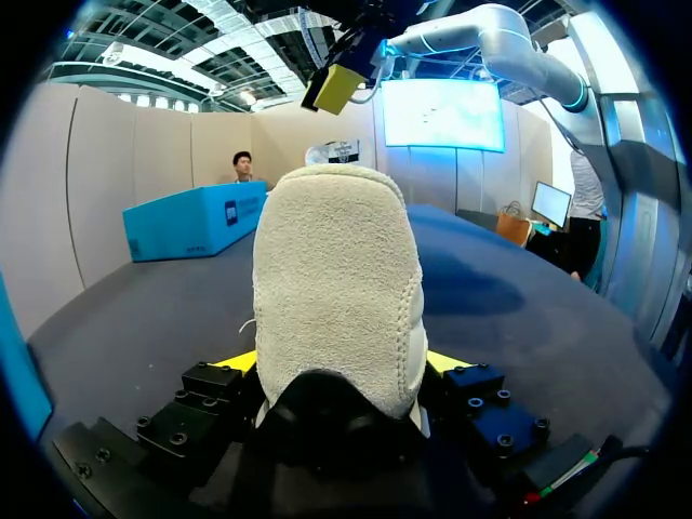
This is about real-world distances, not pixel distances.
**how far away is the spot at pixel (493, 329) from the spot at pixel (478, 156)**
2.3 meters

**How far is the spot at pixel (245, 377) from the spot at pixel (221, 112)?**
2.9 meters

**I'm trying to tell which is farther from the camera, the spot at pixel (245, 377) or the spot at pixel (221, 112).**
the spot at pixel (221, 112)

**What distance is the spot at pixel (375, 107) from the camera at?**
1.9 meters

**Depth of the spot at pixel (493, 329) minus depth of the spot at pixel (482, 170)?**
-1.6 meters

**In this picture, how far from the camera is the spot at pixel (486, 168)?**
1.8 meters

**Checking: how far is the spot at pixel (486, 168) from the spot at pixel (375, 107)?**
1.3 meters

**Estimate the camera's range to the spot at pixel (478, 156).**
1.8 meters

